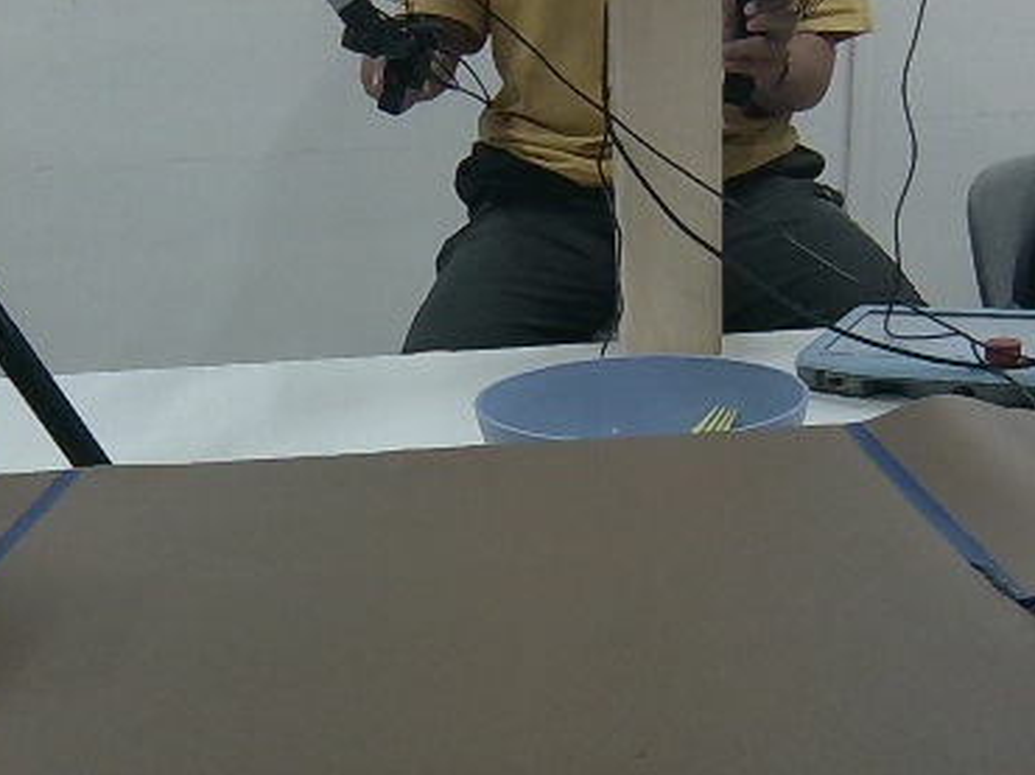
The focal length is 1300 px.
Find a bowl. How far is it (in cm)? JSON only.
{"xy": [597, 395], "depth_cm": 84.8}
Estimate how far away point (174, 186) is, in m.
2.39
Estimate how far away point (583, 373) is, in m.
0.85
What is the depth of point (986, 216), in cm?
160.6
